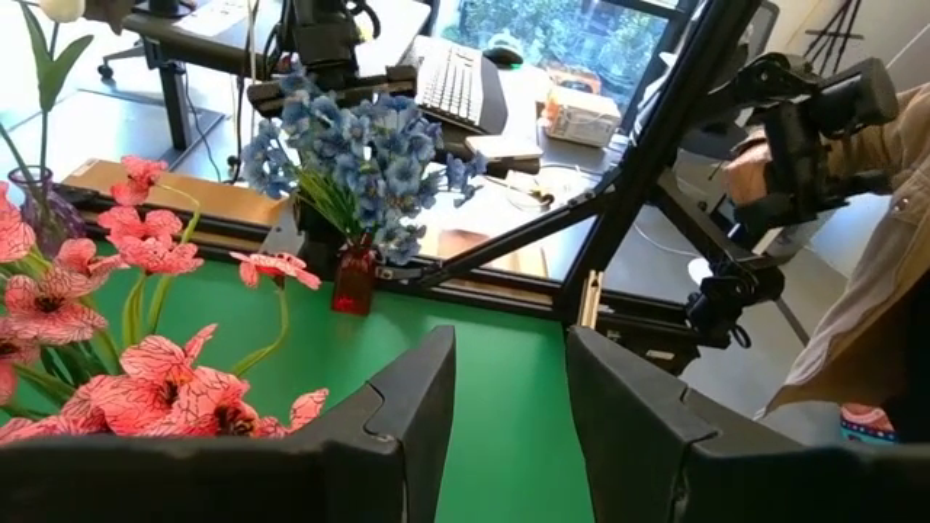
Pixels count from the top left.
1. With sorted(objs, key=lambda o: o.x), would the long leaf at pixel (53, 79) appear after or before a detection at the image's centre column?
Before
2. If the camera had to dodge the long leaf, which way should it dodge, right or left?
Right
